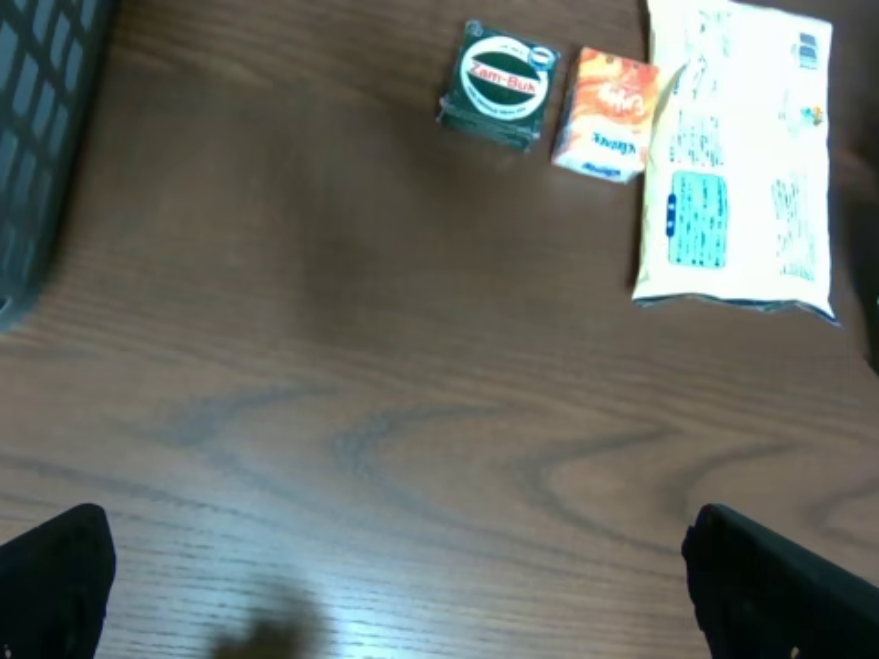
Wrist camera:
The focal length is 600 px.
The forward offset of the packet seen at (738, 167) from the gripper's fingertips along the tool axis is 300 mm.
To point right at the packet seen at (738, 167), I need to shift 212 mm right and 3 mm up.
